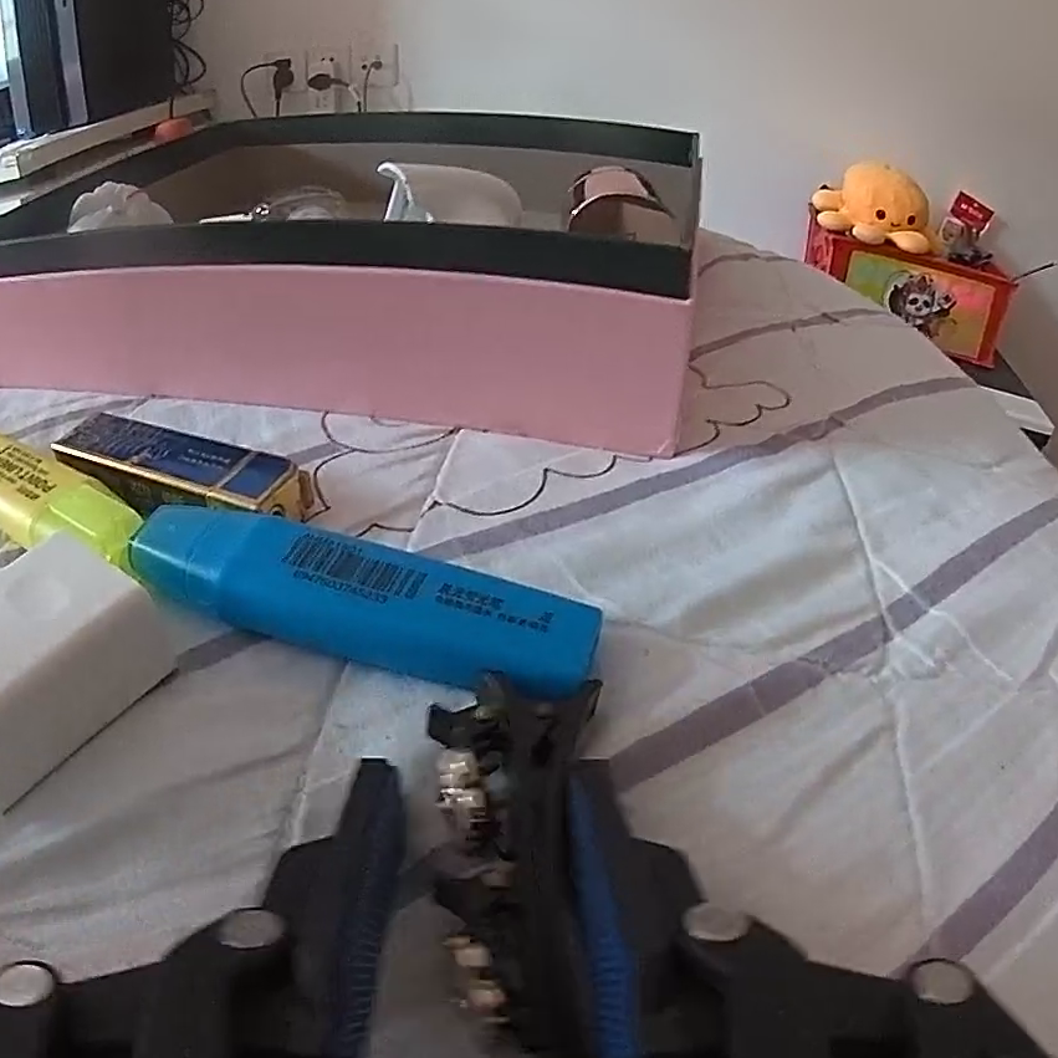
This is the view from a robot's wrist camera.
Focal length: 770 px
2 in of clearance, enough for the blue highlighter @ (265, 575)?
yep
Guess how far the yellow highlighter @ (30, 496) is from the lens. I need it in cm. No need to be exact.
17 cm from the camera.
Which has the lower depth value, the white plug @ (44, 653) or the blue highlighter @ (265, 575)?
The nearer one is the white plug.
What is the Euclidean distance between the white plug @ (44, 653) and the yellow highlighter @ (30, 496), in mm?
About 70 mm, straight-line.
